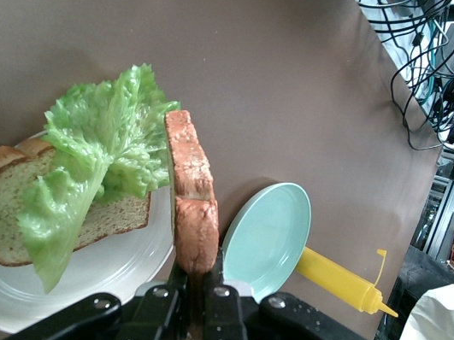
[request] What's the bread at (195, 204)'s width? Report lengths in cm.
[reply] That'd be about 1.6 cm.
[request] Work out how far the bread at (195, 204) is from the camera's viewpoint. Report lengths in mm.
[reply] It's roughly 133 mm from the lens.
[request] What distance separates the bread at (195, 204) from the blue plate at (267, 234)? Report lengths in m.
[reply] Roughly 0.412 m in a straight line.
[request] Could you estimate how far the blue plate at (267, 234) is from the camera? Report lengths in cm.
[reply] About 51.9 cm from the camera.
